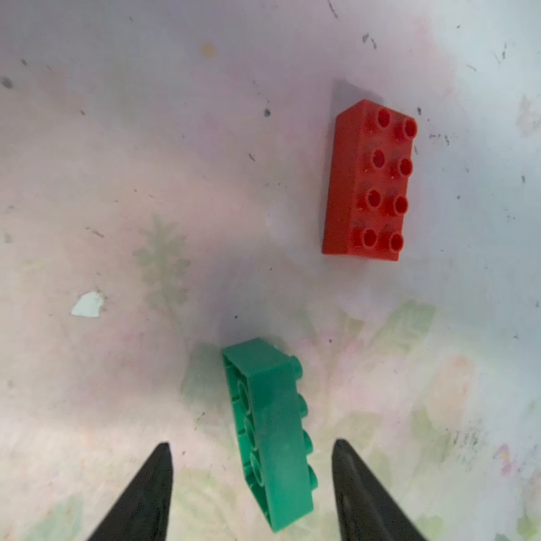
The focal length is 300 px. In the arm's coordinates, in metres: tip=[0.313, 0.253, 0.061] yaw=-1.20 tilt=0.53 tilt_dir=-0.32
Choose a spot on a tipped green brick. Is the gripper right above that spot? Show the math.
Tipped green brick: pixel (268, 435)
Spot straight below the gripper: (211, 393)
Offset right in the picture: about 0.014 m
Offset up in the picture: about -0.005 m
Picture right, in the arm's axes = (cos(yaw), sin(yaw)) = (cos(-1.20), sin(-1.20)) = (0.362, -0.932)
Picture up, in the arm's axes = (-sin(yaw), cos(yaw)) = (0.932, 0.362)
Move = offset right * picture right + offset up * picture up = 0.014 * (0.362, -0.932) + (-0.005) * (0.932, 0.362) = (0.000, -0.015) m
Target = tip + move = (0.313, 0.253) + (0.000, -0.015) = (0.313, 0.238) m
Length of the move = sqrt(0.000^2 + (-0.015)^2) = 0.015 m
Lined up (within 0.02 m)? 0.015 < 0.02, so yes
